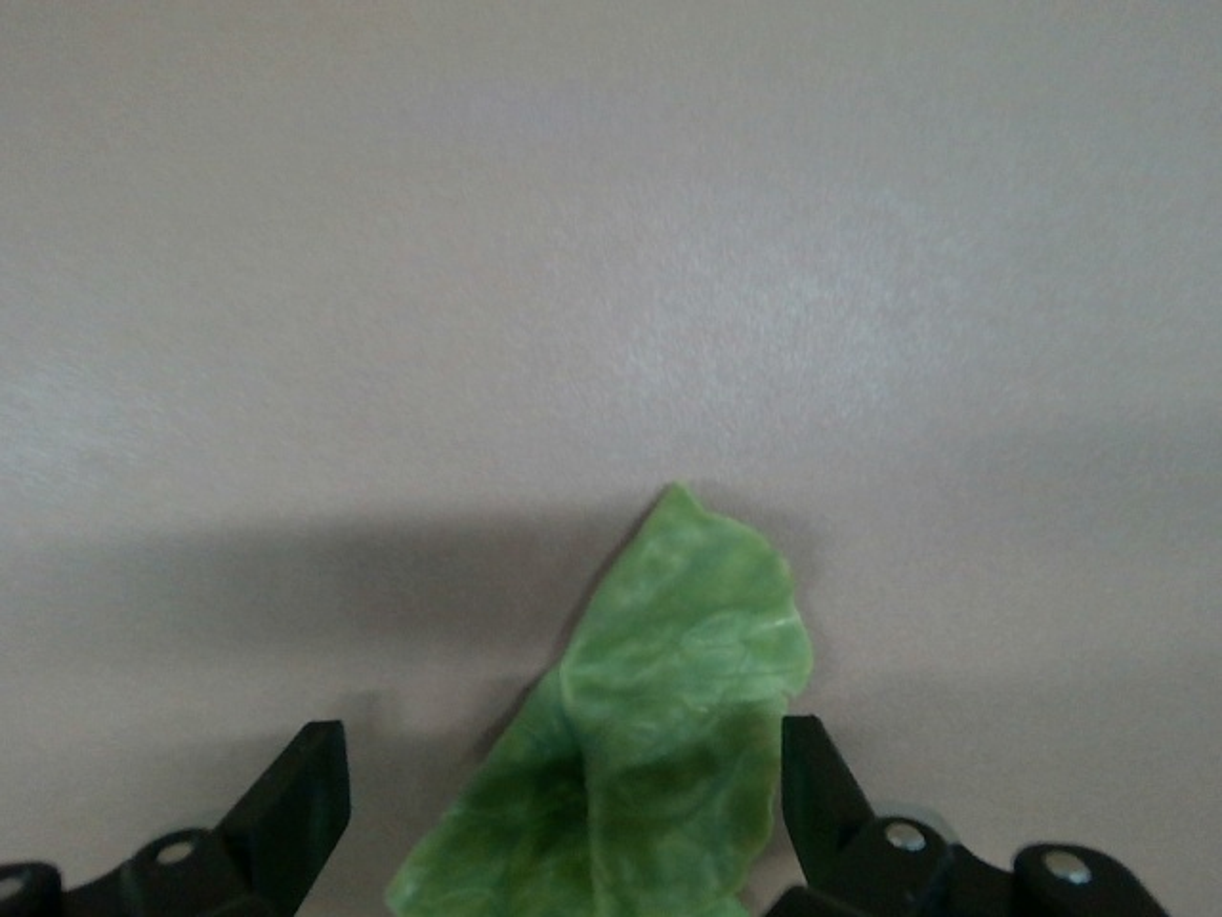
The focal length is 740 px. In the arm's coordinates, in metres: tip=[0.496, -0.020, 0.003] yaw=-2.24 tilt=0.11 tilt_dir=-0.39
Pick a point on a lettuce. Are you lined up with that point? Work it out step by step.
Lettuce: at (638, 746)
Going straight down, the gripper lands at: (566, 730)
Error right in the image ~ 0.016 m
Error up in the image ~ 0.000 m
Image right, in the arm's axes = (cos(yaw), sin(yaw)) = (cos(-2.24), sin(-2.24)) = (-0.620, -0.784)
Image up, in the arm's axes = (-sin(yaw), cos(yaw)) = (0.784, -0.620)
Move = error right * image right + error up * image up = 0.016 * (-0.620, -0.784) + 0.000 * (0.784, -0.620) = (-0.010, -0.013) m
Goal = tip + move = (0.496, -0.020) + (-0.010, -0.013) = (0.486, -0.033) m
Distance to move = sqrt((-0.010)**2 + (-0.013)**2) = 0.016 m
Lined up (within 0.02 m)? 0.016 < 0.02, so yes
